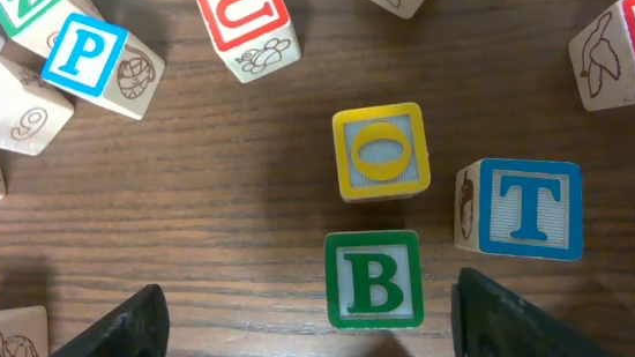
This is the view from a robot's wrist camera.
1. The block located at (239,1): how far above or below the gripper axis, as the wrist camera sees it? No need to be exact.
up by 7 centimetres
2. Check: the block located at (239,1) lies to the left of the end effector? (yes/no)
yes
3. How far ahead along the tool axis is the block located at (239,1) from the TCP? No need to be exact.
8 centimetres
